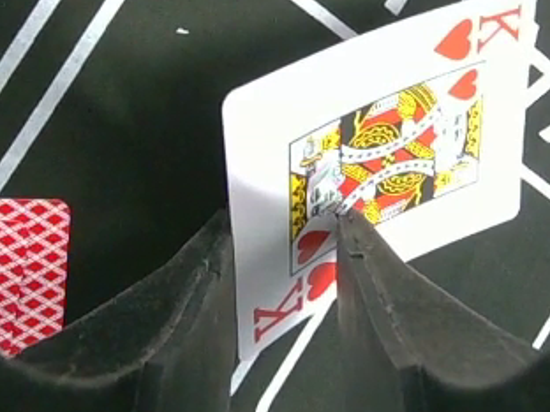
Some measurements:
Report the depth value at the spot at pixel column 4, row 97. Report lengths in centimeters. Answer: 13.0 centimeters.
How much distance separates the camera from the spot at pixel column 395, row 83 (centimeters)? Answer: 13.8 centimeters.
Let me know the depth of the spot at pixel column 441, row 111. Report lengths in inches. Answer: 5.8 inches.
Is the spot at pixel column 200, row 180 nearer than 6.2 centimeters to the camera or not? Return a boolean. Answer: False
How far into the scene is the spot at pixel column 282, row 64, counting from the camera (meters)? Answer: 0.148 meters.
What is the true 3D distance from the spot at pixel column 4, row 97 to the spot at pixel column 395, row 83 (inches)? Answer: 3.0 inches.
